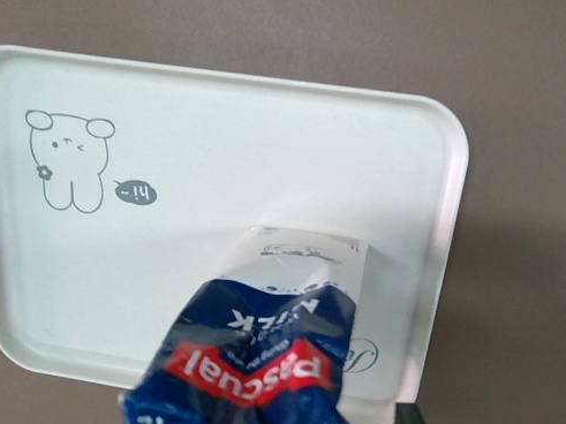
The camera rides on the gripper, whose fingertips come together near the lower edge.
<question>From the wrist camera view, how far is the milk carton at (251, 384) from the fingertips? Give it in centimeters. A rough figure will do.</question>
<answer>5</answer>
